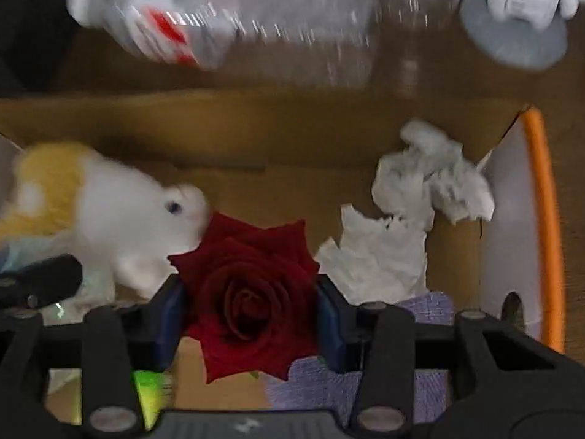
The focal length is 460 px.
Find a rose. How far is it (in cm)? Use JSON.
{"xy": [249, 282], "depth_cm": 12.8}
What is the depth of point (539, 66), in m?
0.259
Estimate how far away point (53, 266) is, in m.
0.168
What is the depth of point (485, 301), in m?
0.201
